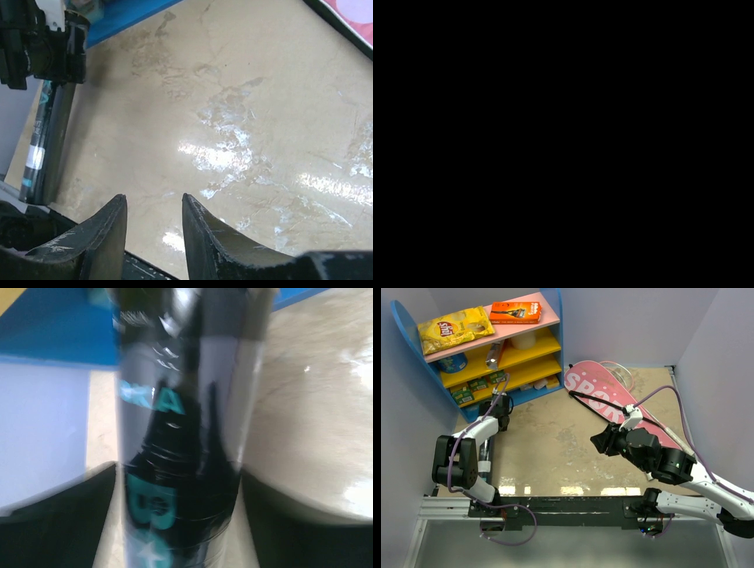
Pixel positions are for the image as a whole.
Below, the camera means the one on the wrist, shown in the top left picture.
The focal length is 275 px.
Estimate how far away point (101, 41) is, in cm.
63.6
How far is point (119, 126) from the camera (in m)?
0.553
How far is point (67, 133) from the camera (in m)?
0.628
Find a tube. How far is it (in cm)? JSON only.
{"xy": [46, 135], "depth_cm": 53.2}
